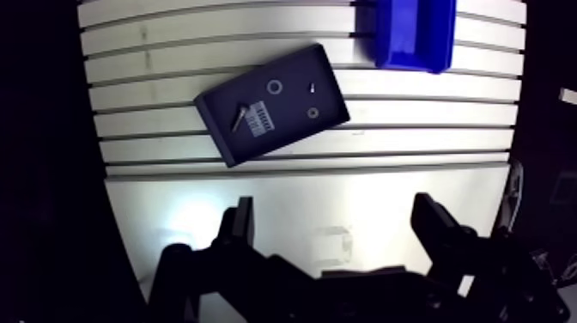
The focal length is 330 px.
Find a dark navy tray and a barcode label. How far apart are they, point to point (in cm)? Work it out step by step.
Dark navy tray: pixel (287, 91), depth ≈ 50.0 cm
Barcode label: pixel (259, 121), depth ≈ 52.0 cm
Offset across the image ≈ 6.2 cm
Depth offset = 52.0 - 50.0 = 2.0 cm
Straight-line distance = √(offset across the image² + depth offset²) = √(6.2² + 2.0²) = 6.5 cm
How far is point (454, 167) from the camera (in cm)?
55.3
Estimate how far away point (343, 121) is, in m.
0.498
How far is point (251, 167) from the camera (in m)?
0.560
